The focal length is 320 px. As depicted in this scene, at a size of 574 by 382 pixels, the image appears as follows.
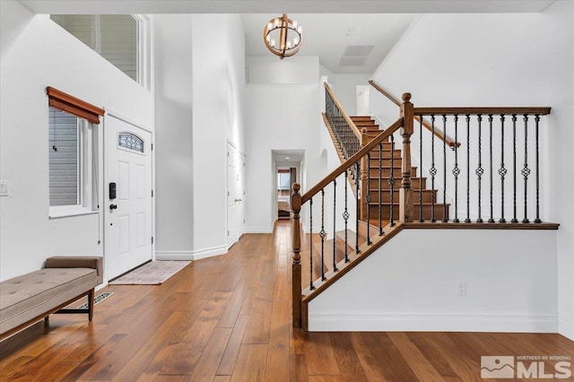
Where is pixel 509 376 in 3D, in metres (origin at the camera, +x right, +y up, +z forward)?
(1.40, -1.17, 2.01)

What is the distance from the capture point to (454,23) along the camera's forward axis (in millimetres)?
4094

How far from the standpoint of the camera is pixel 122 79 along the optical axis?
14.3 feet

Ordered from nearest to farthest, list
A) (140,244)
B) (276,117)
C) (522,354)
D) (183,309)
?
(522,354)
(183,309)
(140,244)
(276,117)

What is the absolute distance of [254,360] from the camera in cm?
218

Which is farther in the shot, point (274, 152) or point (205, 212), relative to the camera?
point (274, 152)

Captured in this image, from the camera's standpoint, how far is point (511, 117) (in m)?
2.93

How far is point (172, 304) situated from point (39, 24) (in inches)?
115

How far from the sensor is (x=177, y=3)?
104 inches

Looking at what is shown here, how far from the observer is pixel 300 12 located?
112 inches

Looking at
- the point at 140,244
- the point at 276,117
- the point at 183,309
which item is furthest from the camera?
the point at 276,117

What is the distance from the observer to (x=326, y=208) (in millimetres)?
7672

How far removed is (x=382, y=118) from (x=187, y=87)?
4.25 meters

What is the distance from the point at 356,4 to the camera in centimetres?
267

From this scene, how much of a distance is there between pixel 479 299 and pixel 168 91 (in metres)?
5.13

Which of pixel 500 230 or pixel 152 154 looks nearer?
pixel 500 230

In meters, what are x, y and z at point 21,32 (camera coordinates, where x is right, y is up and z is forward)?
(-2.30, 1.37, 2.75)

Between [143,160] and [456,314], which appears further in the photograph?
[143,160]

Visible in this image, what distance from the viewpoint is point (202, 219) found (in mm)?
5375

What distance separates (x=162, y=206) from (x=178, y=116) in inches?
60.1

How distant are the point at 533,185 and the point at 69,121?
4649 millimetres

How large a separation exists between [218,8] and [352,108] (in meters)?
8.49

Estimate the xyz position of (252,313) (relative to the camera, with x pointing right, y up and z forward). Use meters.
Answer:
(-0.33, -1.16, 3.01)
